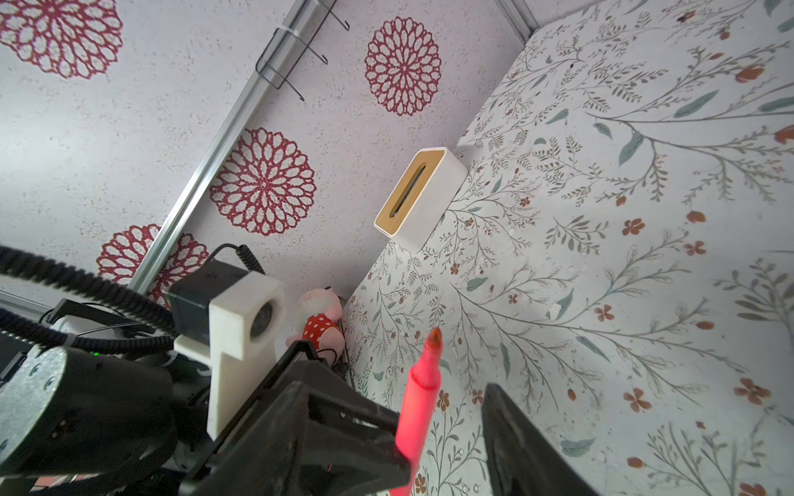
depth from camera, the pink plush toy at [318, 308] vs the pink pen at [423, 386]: farther
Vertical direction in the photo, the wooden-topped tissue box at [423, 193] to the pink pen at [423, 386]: down.
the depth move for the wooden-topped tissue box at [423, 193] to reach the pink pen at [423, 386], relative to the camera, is closer
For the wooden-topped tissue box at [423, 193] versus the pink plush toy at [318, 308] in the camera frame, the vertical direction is up.
